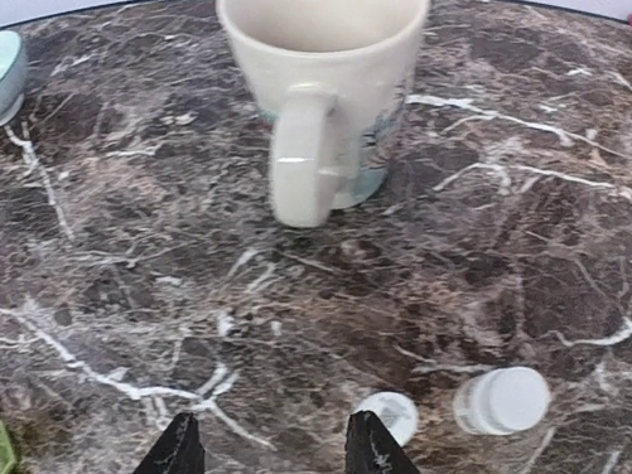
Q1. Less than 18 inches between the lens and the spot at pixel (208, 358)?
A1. yep

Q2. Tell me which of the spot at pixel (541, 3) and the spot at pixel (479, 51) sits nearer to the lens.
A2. the spot at pixel (479, 51)

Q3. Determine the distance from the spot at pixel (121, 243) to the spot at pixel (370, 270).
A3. Best guess: 6.5 inches.

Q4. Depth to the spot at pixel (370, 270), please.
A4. Estimated at 10.2 inches.

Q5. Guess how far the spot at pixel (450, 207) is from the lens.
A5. Somewhere near 10.8 inches.

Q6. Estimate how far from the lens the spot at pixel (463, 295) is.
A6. Estimated at 9.8 inches.

